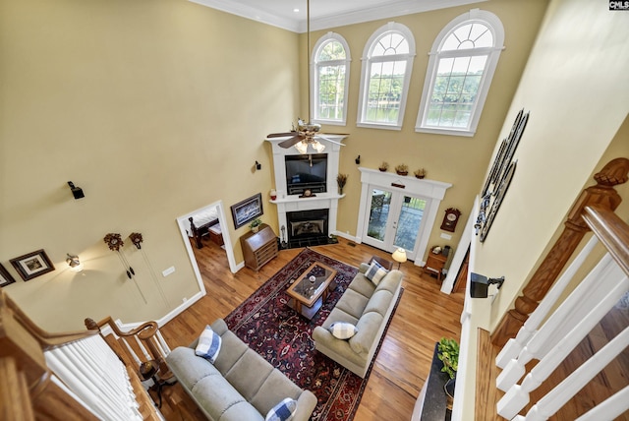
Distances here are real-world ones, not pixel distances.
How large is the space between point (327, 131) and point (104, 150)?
4415 mm

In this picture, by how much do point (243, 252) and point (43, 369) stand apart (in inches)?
209

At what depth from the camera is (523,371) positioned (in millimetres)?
1241

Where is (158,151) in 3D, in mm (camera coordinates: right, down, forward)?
(-2430, -912, 3588)

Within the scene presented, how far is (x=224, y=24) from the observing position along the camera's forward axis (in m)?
4.00

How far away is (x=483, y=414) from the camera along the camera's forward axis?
1305 mm

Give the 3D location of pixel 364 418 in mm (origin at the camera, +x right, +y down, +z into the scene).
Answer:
(681, 2852, 3156)

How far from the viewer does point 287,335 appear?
420cm

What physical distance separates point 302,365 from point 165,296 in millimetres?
2780

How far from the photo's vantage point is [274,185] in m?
6.04

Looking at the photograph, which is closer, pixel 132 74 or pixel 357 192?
pixel 132 74

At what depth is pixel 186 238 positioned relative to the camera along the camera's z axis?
14.2 feet

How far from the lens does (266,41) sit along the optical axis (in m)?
4.77

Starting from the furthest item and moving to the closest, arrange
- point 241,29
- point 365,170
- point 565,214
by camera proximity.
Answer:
point 365,170 > point 241,29 > point 565,214

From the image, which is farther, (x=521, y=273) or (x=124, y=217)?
(x=124, y=217)

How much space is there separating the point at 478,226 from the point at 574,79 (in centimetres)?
224

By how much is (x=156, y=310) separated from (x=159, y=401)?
145 cm

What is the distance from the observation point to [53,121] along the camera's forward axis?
2.60 metres

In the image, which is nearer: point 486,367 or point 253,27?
point 486,367

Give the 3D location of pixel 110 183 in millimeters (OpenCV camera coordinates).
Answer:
(-2807, -372, 3166)

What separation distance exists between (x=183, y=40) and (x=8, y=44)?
6.20 ft

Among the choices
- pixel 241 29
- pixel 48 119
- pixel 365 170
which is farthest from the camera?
pixel 365 170

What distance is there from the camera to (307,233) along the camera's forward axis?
6730 mm
